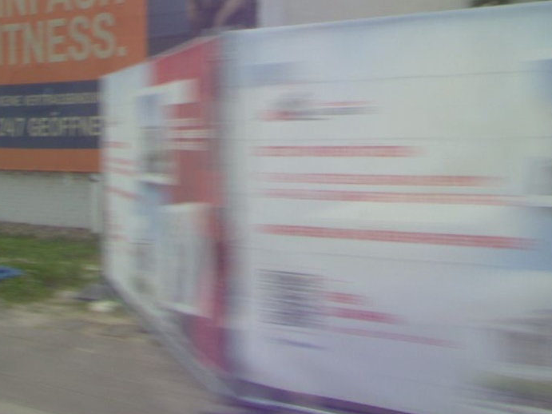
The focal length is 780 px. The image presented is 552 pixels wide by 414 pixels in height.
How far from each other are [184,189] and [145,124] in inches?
44.6

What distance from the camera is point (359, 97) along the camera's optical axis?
3.55m

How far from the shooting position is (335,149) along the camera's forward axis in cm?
367

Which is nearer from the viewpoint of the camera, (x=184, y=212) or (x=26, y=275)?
(x=184, y=212)

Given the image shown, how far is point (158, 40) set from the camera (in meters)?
13.5

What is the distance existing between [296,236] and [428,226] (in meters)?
0.68

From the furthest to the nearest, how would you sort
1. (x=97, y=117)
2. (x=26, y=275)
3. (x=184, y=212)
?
(x=97, y=117) → (x=26, y=275) → (x=184, y=212)

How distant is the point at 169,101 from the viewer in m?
4.98

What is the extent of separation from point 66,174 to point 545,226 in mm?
13255

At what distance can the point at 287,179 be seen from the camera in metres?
3.84

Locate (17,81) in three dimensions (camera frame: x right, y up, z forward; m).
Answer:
(-5.04, 2.38, 15.43)

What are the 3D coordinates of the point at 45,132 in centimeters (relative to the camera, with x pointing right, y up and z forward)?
(-441, 140, 1517)

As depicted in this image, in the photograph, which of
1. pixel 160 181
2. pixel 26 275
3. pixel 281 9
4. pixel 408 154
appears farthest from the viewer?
pixel 281 9

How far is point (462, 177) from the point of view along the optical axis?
3354 mm

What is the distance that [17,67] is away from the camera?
1540cm

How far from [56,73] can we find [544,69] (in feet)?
42.8

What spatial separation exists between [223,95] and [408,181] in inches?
42.0

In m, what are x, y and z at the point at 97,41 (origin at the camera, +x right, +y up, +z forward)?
(-3.22, 2.89, 14.18)

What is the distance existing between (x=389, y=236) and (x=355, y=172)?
0.33 metres

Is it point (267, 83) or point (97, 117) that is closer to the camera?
point (267, 83)

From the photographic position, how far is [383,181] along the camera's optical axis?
11.6 feet

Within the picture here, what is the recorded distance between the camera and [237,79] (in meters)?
3.92

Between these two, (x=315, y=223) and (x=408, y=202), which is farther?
(x=315, y=223)
